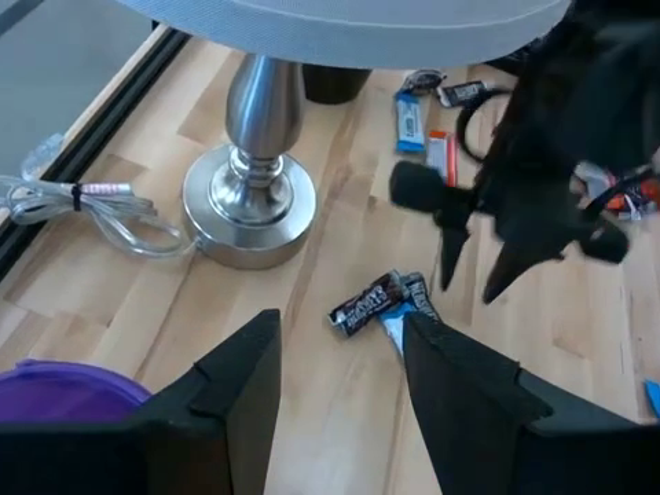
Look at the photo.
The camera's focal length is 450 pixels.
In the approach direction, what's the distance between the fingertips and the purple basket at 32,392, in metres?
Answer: The purple basket at 32,392 is 0.11m ahead.
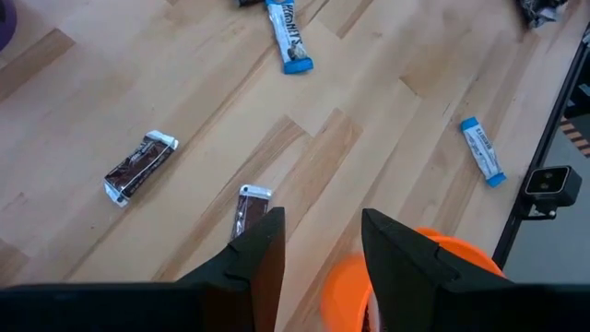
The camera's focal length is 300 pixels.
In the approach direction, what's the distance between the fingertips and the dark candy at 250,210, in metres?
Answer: The dark candy at 250,210 is 0.16m ahead.
